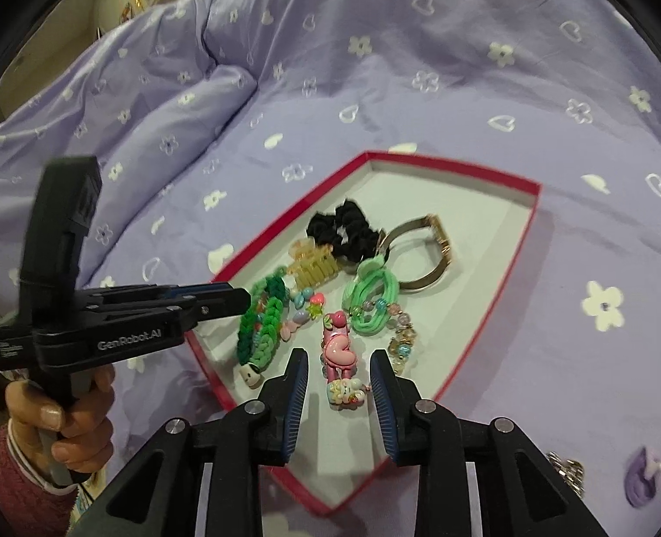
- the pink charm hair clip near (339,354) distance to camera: 15 cm
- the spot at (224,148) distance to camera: 51 cm
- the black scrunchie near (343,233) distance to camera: 24 cm
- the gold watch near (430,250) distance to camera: 21 cm
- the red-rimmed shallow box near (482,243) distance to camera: 19 cm
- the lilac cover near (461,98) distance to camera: 30 cm
